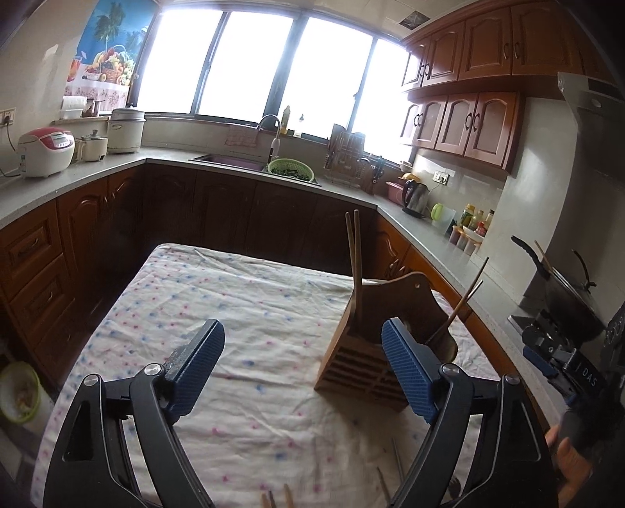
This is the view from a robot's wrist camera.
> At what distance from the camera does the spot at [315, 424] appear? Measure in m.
It's 0.250 m away.
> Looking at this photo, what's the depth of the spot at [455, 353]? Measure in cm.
Estimated at 22.8 cm.
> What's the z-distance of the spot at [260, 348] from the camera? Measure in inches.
Estimated at 13.4 in.
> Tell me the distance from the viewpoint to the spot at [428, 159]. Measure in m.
Its depth is about 1.753 m.
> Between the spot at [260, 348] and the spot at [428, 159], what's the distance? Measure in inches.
Roughly 81.5 in in a straight line.
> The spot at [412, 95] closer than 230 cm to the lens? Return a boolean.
True
